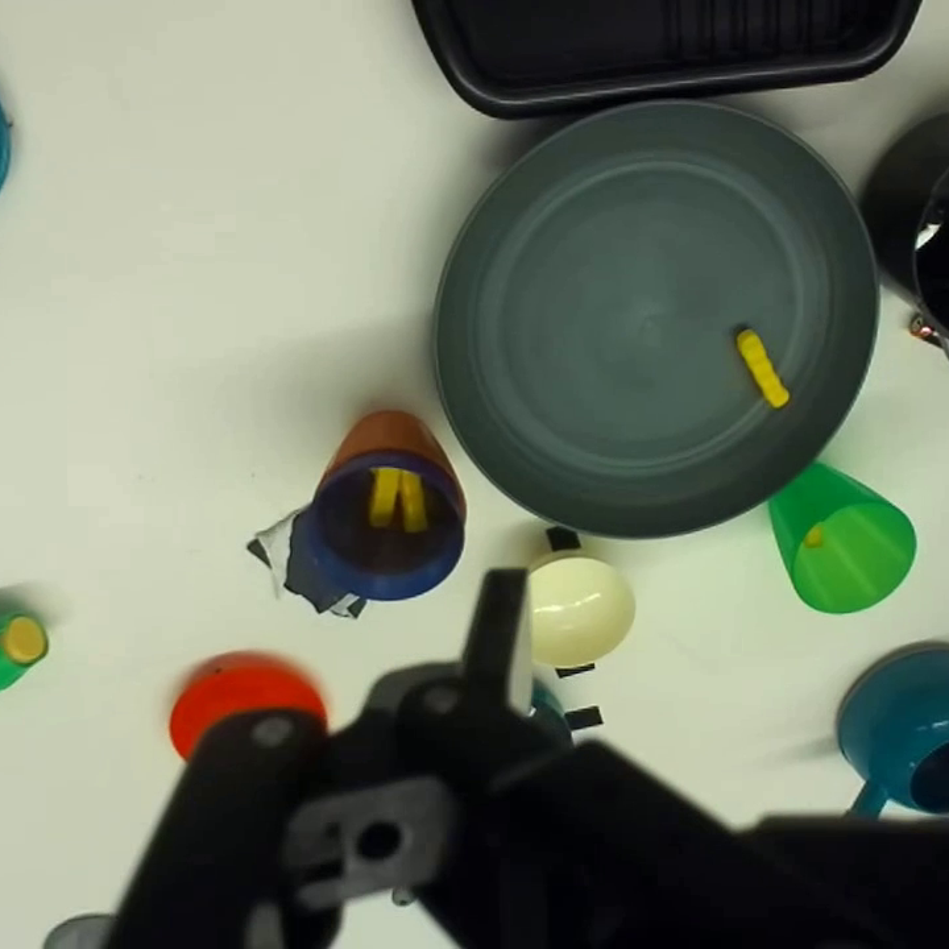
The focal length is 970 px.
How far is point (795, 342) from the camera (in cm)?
56.9
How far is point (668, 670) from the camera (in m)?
0.681
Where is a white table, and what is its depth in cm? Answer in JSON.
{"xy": [79, 357], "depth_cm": 50.9}
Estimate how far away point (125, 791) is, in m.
0.642
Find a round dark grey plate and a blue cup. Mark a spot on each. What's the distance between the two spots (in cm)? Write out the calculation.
Round dark grey plate: at (620, 289), depth: about 54.1 cm
Blue cup: at (390, 575), depth: about 49.1 cm
Offset across the image: about 19.5 cm
Depth offset = 54.1 - 49.1 = 5.0 cm
Total distance = sqrt(offset across the image^2 + depth offset^2) = sqrt(19.5^2 + 5.0^2) = 20.1 cm
